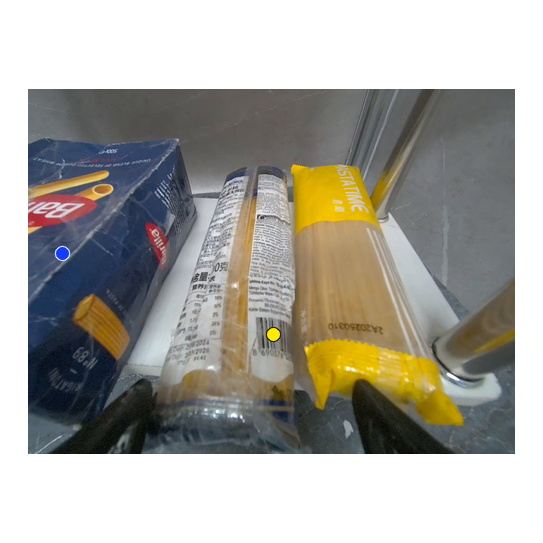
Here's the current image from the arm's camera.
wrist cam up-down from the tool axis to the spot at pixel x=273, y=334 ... 0.4 in up
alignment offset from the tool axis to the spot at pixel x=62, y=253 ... 3.5 in to the left, then 2.0 in up
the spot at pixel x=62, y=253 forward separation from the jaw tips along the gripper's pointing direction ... 1.2 in
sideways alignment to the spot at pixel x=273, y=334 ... 0.4 in to the right
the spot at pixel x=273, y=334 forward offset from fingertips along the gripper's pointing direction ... 0.8 in
